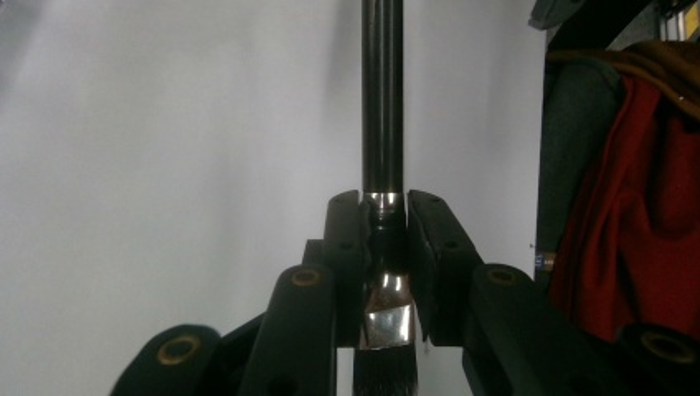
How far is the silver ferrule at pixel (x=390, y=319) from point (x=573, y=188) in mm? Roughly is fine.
245 millimeters
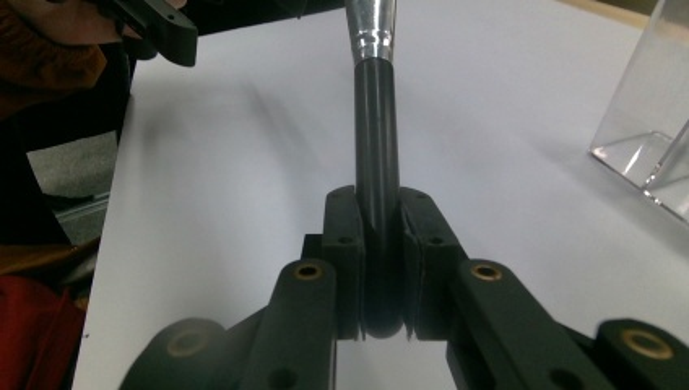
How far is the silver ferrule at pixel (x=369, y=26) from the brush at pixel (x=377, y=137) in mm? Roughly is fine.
33 millimeters
